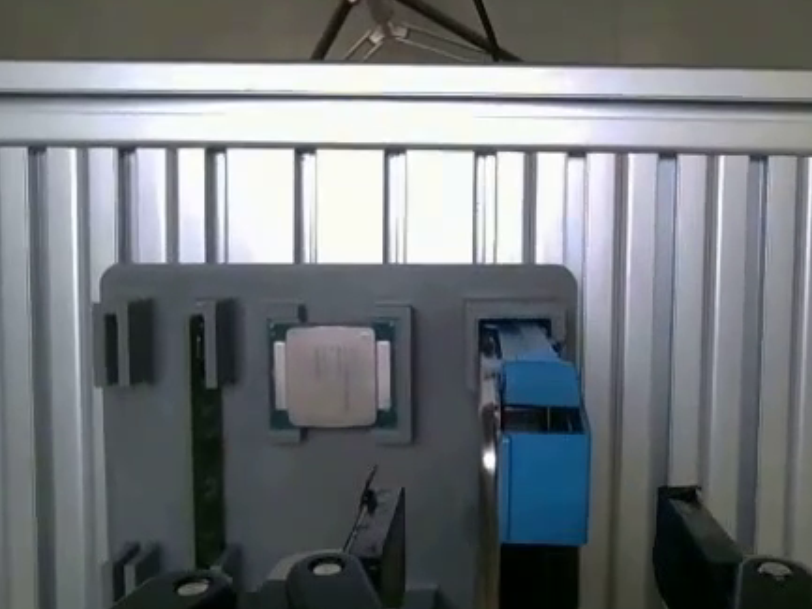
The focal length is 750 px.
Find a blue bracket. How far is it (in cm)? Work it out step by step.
Pixel: (544, 426)
Edge pixels: (502, 435), (588, 431)
Size in the image = √((588 - 502)² + (435 - 431)²) = 86 px
True size ≈ 2.0 cm
Distance = focal length × true size / size in the image = 750 × 2.0 / 86 = 17.4 cm
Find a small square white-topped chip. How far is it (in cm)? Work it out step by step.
Pixel: (329, 388)
Edge pixels: (330, 326), (330, 426)
Size in the image = 426 - 326 = 100 px
True size ≈ 4.1 cm
Distance = focal length × true size / size in the image = 750 × 4.1 / 100 = 30.7 cm
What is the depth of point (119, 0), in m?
1.113
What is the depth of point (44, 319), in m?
0.327
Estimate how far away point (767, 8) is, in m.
1.116
